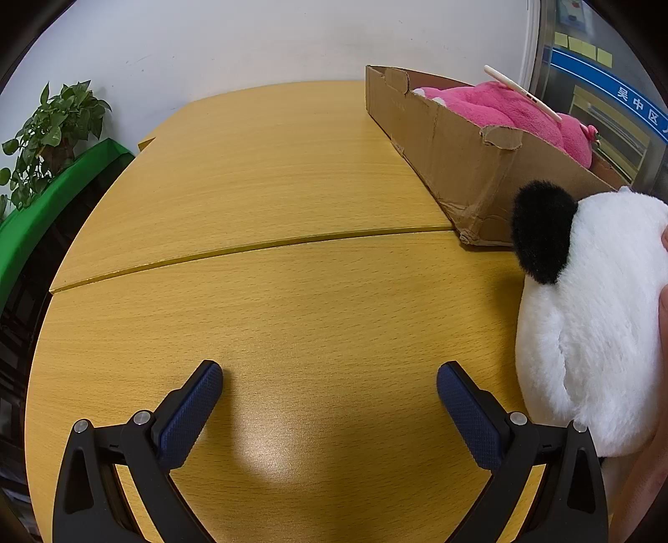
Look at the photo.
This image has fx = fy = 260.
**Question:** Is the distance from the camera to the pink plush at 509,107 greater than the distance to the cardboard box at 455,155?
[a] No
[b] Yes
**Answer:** b

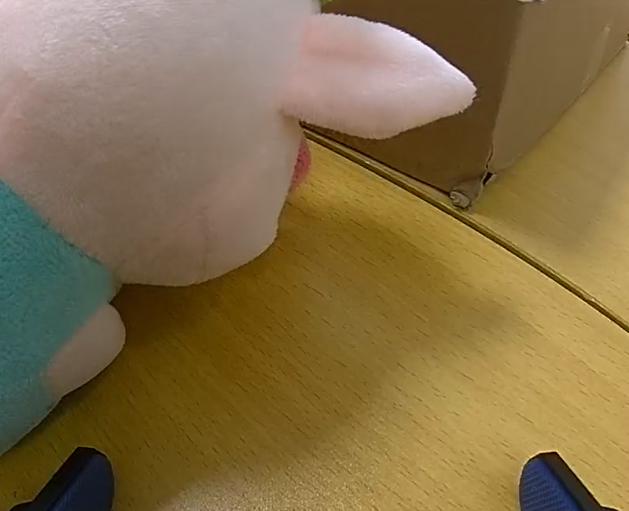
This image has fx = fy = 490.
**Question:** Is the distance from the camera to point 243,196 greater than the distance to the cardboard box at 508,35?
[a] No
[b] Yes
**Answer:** a

